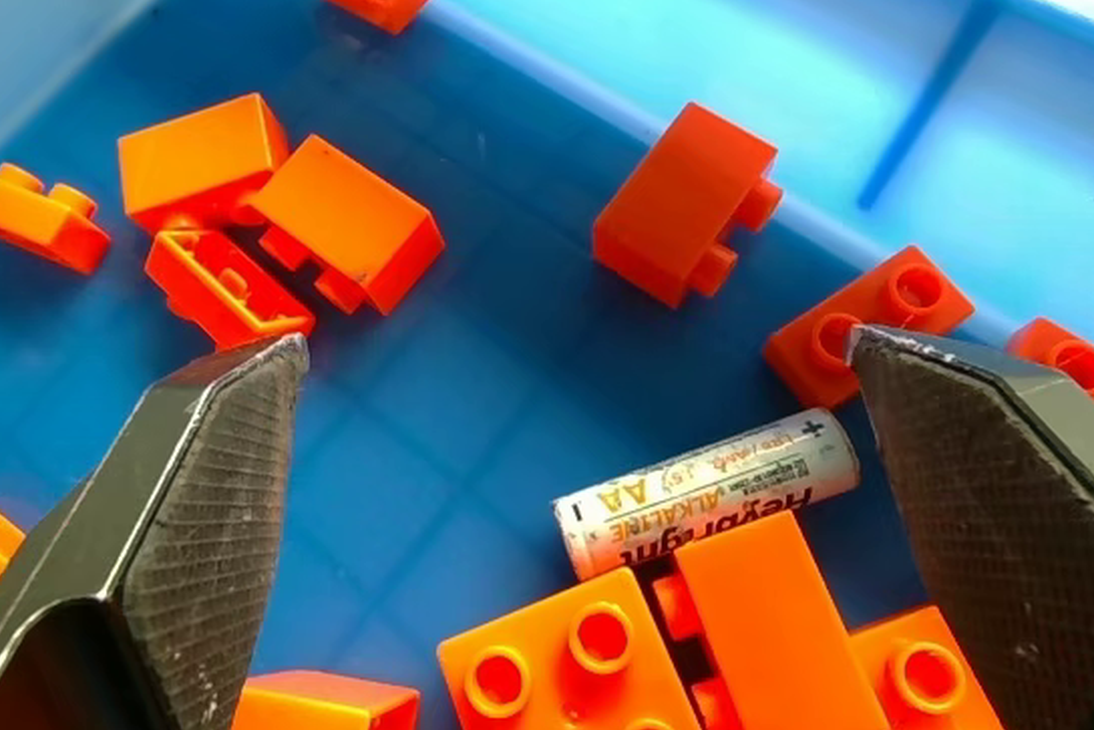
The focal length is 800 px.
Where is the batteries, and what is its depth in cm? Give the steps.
Location: (706, 483)
Opposite edges: (565, 540), (848, 444)
Span in pixels = √((848 − 565)² + (540 − 444)²) = 299 px
Real span ≈ 4.8 cm
Depth = focal length × real span ÷ span in pixels = 800 × 4.8 ÷ 299 = 12.8 cm
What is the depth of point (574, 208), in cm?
15.9
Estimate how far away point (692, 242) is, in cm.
13.9
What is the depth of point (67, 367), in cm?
16.2
